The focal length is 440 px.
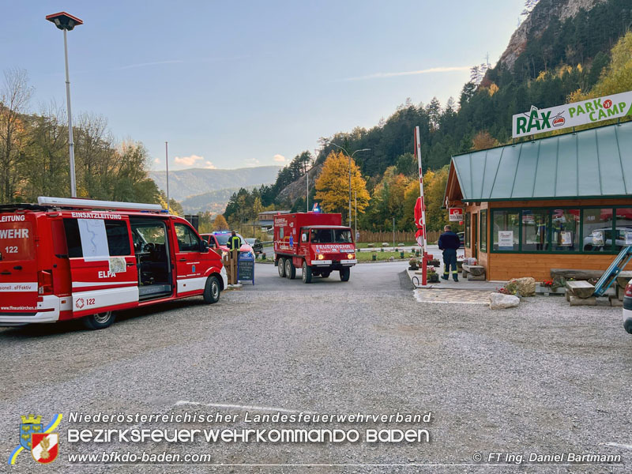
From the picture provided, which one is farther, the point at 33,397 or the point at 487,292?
the point at 487,292

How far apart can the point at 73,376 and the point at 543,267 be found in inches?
526

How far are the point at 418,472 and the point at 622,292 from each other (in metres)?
9.63

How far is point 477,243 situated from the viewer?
17.6m

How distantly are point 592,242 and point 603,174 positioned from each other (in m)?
2.14

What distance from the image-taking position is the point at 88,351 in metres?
7.18

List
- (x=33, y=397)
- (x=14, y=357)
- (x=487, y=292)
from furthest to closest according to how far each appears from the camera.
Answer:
(x=487, y=292) > (x=14, y=357) > (x=33, y=397)

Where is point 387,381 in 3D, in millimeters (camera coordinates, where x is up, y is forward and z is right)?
(-1796, 5449, 891)

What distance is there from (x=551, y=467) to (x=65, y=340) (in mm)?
7893

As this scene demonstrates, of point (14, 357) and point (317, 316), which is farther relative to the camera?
point (317, 316)

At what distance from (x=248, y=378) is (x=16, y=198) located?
85.4 feet

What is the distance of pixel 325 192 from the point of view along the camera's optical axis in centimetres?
5300

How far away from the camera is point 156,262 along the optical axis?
1116cm

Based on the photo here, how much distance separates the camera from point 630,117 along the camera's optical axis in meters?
25.1

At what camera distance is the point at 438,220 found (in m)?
60.4

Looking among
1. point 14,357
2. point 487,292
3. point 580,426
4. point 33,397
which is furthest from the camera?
point 487,292

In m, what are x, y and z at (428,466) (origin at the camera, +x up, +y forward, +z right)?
(-1.81, 3.46, 0.89)

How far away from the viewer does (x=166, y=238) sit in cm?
1067

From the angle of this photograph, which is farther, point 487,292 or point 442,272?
point 442,272

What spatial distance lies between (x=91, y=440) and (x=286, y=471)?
6.14ft

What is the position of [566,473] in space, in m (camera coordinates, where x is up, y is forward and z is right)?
(-1.81, 3.34, 1.91)

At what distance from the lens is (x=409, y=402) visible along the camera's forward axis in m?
4.74

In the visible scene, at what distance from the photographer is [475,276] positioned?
49.9 feet
